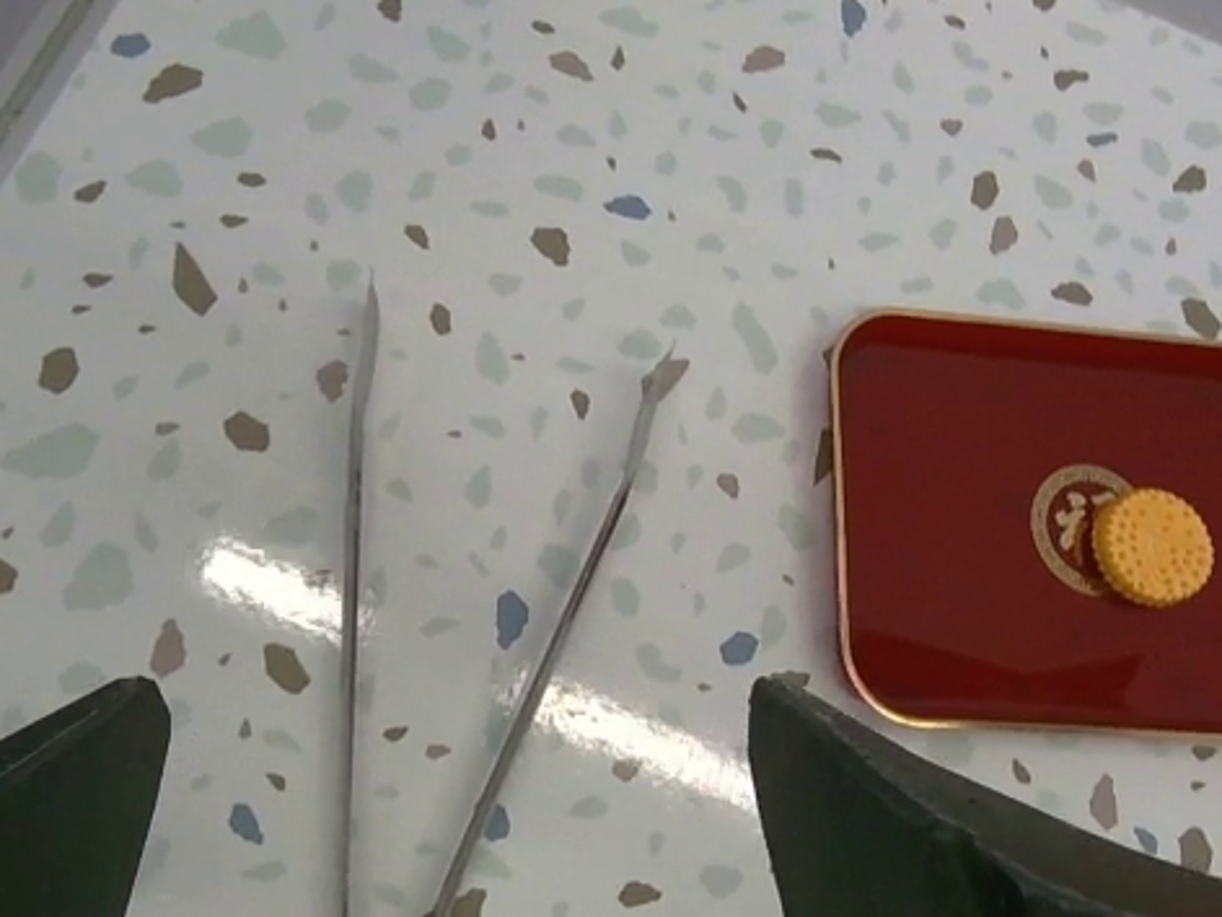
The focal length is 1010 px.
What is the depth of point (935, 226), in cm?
44.4
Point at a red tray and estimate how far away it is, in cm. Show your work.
Pixel: (959, 607)
Edge pixels: (1068, 725), (1085, 332)
Size in the image = sqrt((1085 - 1068)^2 + (725 - 332)^2) = 393 px
True size ≈ 16.6 cm
Depth = focal length * true size / size in the image = 1010 * 16.6 / 393 = 42.7 cm
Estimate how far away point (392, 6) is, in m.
0.439
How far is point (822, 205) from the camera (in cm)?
44.0
